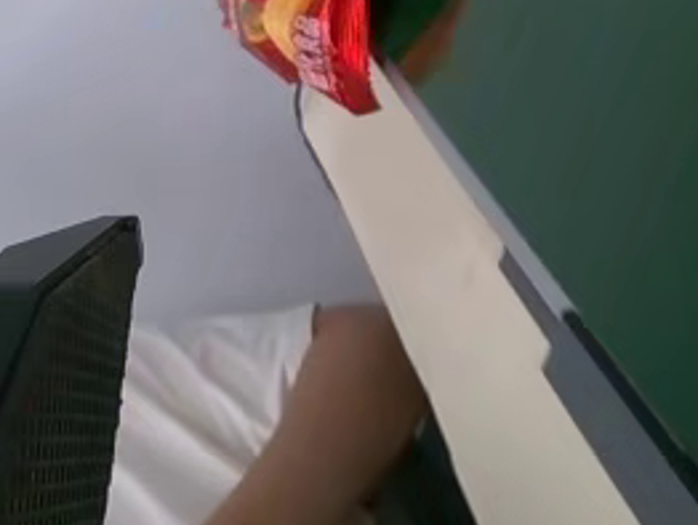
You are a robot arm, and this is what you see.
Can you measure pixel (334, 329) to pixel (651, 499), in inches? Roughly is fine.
about 26in
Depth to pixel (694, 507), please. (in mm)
about 150mm
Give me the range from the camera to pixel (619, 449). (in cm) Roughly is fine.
about 17cm
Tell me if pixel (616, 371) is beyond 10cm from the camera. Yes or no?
yes
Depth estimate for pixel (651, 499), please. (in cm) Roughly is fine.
about 16cm
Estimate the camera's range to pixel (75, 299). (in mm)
about 85mm
